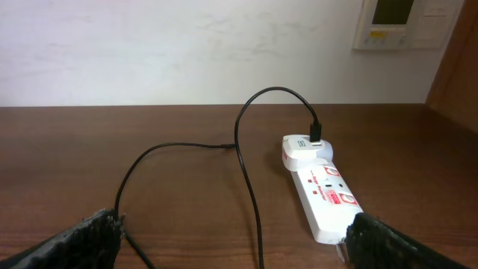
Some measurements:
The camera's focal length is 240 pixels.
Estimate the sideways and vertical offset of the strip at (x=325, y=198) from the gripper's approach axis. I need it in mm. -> 109mm to the right, then 127mm down
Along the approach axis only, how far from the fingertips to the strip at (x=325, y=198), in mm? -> about 169mm
